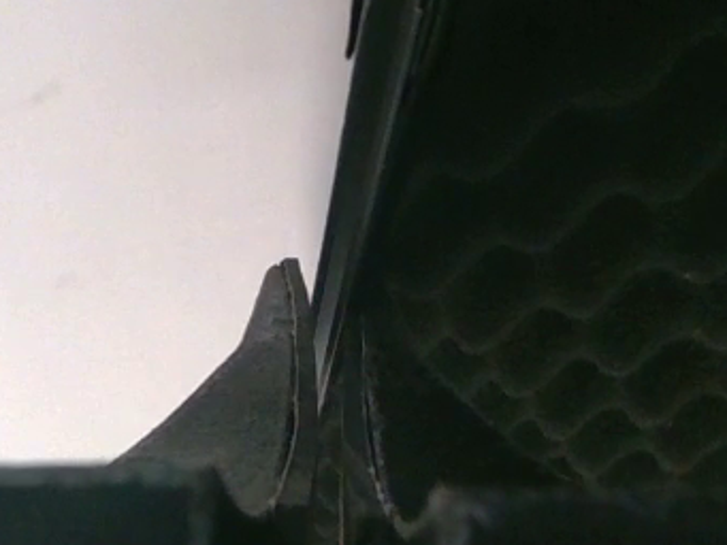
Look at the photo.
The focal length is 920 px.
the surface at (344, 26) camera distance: 13.5 in
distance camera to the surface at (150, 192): 13.4 in
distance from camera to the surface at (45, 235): 12.9 in
